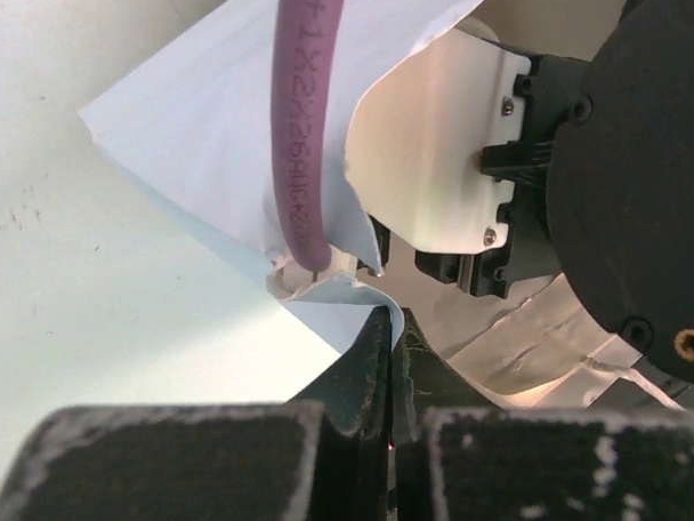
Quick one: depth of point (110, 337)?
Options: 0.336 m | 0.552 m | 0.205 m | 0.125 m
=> 0.336 m
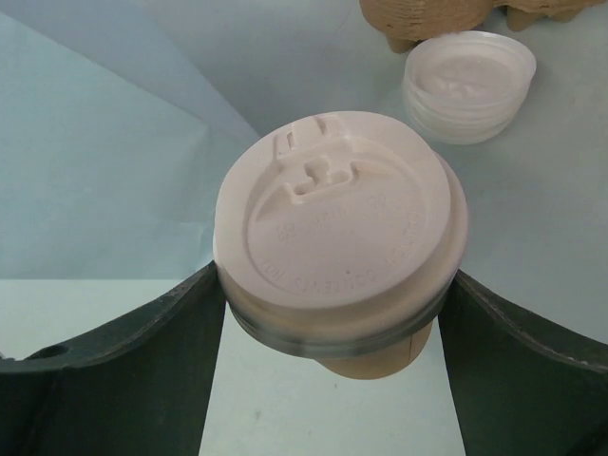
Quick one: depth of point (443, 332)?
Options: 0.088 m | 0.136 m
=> 0.136 m
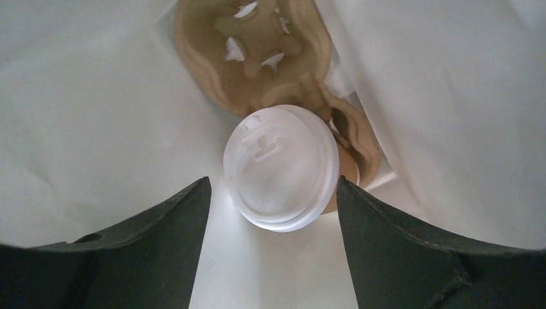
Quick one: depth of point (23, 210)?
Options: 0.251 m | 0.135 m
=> 0.251 m
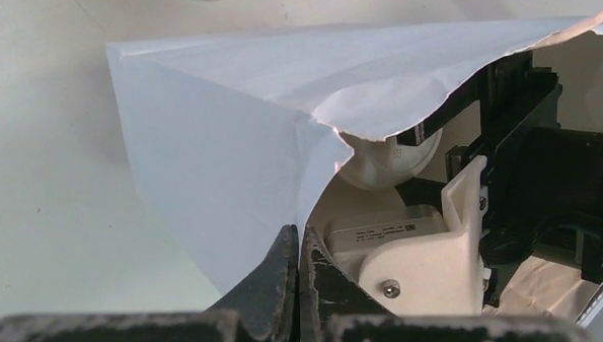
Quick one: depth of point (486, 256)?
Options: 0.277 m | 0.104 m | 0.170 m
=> 0.170 m
